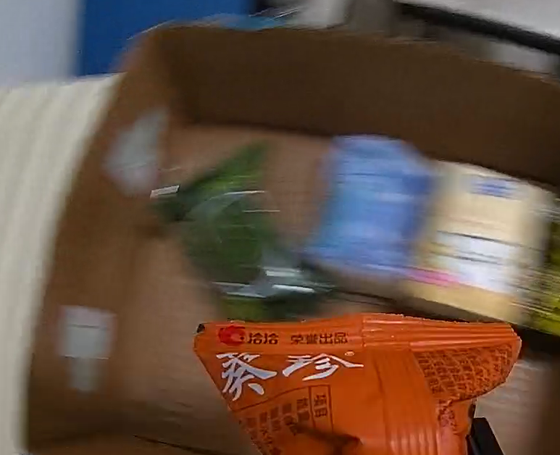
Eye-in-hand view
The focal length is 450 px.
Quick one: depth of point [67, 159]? 369mm
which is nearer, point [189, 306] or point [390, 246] point [390, 246]
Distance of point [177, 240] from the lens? 322mm
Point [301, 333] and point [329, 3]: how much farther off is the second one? 666mm
